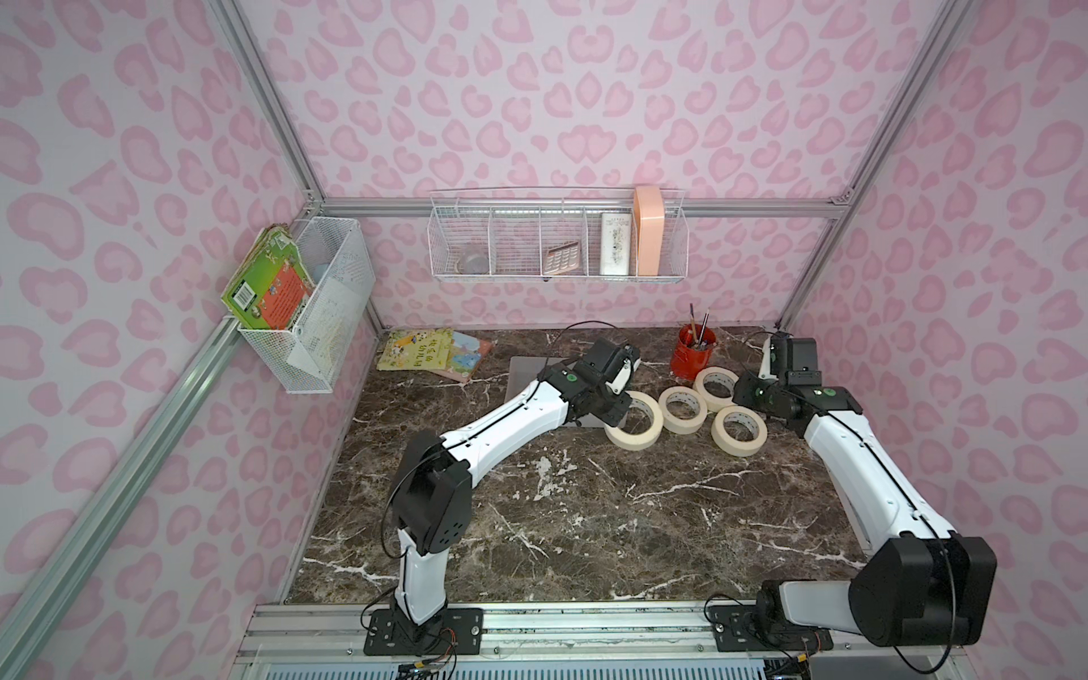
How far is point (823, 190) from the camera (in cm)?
97.0
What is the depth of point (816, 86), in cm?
80.8
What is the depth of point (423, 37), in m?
0.754
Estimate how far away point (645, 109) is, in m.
0.844
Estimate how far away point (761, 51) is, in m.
0.774
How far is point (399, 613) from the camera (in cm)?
64.2
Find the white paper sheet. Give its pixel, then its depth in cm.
(330, 307), 87.8 cm
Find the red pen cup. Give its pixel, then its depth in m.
(693, 346), 1.029 m
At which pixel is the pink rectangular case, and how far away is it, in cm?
(649, 202), 83.1 cm
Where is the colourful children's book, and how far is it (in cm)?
(449, 352), 116.4 cm
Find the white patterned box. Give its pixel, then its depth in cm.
(615, 228), 93.9 cm
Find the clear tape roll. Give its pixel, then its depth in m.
(474, 258), 0.951 m
